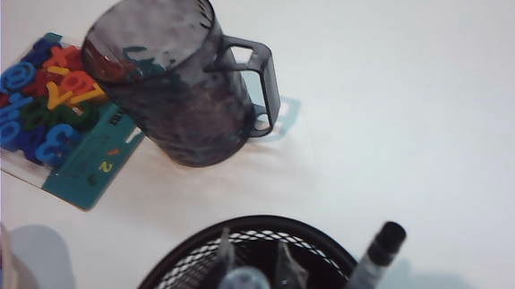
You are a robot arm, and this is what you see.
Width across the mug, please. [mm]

approximately 74mm

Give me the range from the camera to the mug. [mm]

approximately 278mm

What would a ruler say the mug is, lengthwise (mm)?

approximately 120mm

